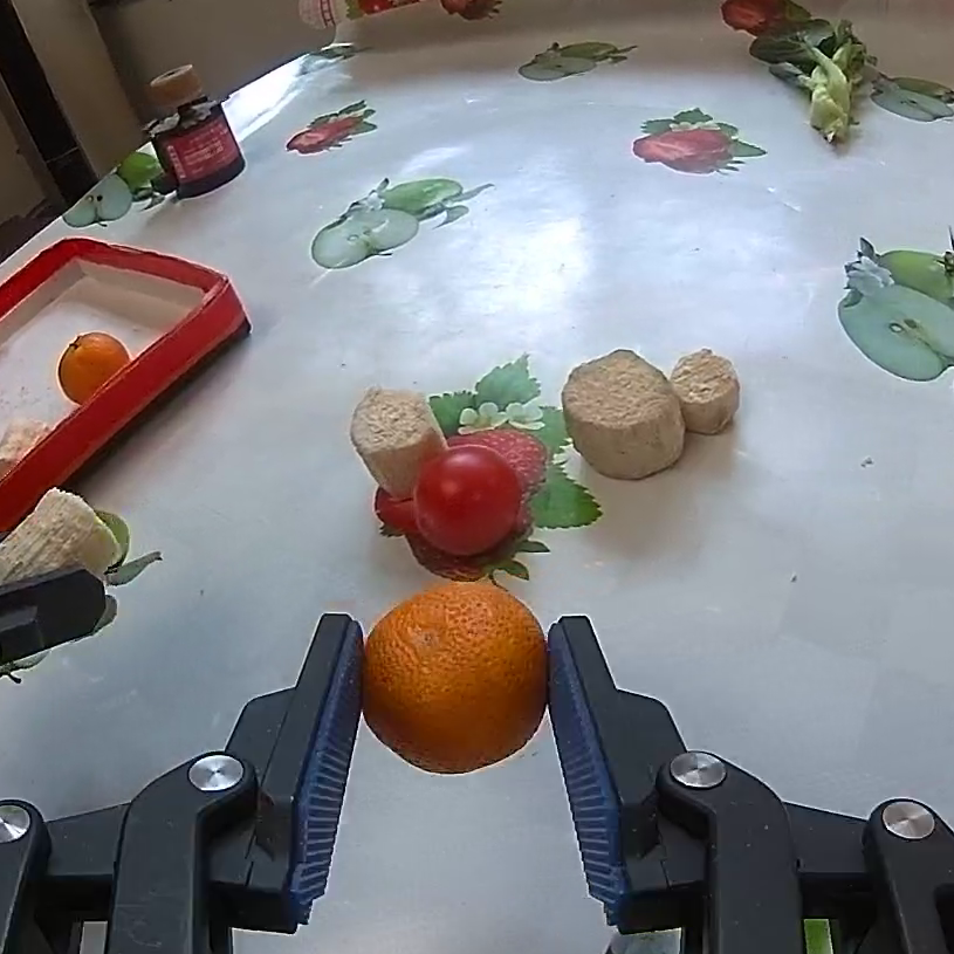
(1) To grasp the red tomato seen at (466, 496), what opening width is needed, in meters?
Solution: roughly 0.031 meters
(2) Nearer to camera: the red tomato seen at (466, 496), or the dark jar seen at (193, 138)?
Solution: the red tomato
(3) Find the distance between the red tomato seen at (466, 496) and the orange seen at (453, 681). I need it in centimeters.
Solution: roughly 9.5 centimeters
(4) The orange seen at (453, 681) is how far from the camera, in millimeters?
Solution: roughly 110 millimeters
